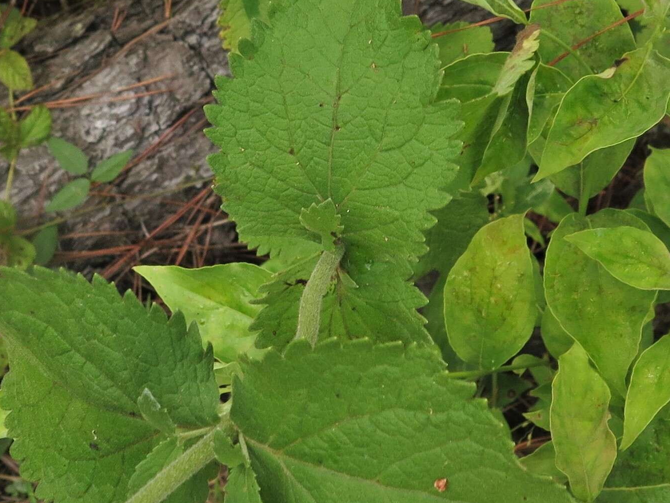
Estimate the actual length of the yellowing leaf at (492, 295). The actual length of the yellowing leaf at (492, 295) is close to 5.1 centimeters.
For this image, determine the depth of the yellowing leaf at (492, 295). The scene depth at the yellowing leaf at (492, 295) is 37.0 centimeters.
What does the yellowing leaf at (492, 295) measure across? A gripper closing on the yellowing leaf at (492, 295) needs an opening of about 3.1 centimeters.
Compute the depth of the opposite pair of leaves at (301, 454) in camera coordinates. The opposite pair of leaves at (301, 454) is at a depth of 30.0 centimeters.
